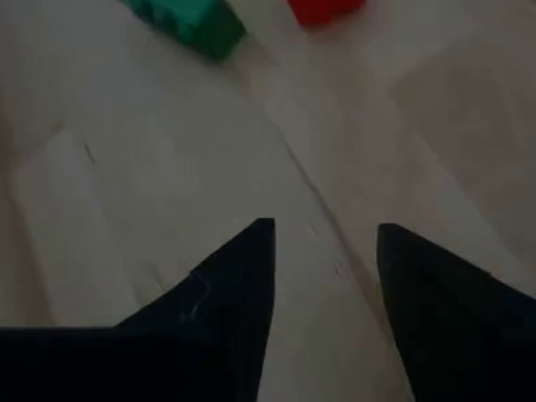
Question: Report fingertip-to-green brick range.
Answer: 13.2 centimeters

